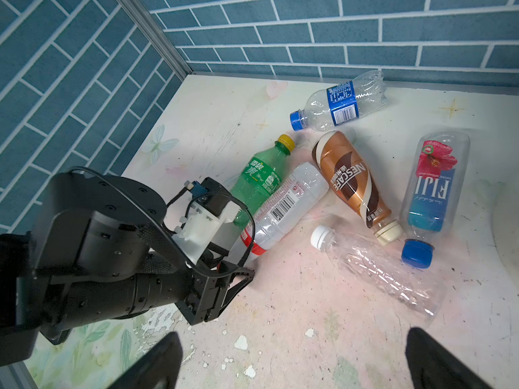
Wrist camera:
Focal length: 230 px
Prompt: If the camera pans left, does the blue-labelled bottle @ (430,201) leave the frame earlier or later than whatever is at the centre right now?
Response: earlier

Prompt: Scanning the image like a line of Arabic text, which would you come to first, the white bottle @ (338,104) or the blue-labelled bottle @ (430,201)?
Response: the blue-labelled bottle

Prompt: Would the blue-labelled bottle @ (430,201) need a longer hook than the yellow cap @ (284,139) to pull it in to the camera?
Response: no

Prompt: With view-space z negative in front of the camera, would the yellow cap @ (284,139) or the blue-labelled bottle @ (430,201) have a z of smaller magnitude? Answer the yellow cap @ (284,139) or the blue-labelled bottle @ (430,201).
Response: the blue-labelled bottle

